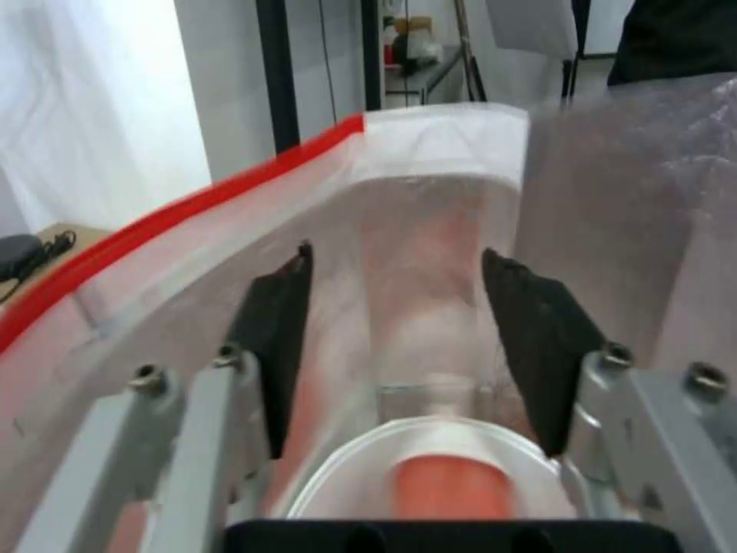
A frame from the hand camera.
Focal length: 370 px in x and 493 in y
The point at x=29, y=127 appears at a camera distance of 87.5 cm.
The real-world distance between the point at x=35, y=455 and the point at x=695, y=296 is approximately 31.0 cm.
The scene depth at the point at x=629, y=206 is 20.0 cm.
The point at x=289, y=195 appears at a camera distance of 20.4 cm.
